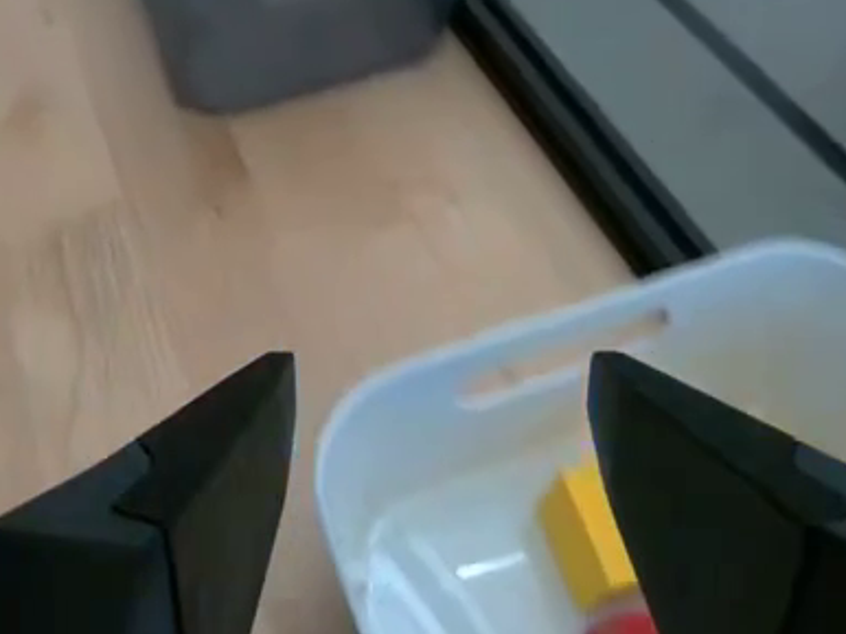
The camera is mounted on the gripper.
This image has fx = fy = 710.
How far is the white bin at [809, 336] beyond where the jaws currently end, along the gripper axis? approx. 60 mm
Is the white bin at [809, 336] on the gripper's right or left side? right
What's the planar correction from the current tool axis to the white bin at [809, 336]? right by 96 mm; down by 23 mm
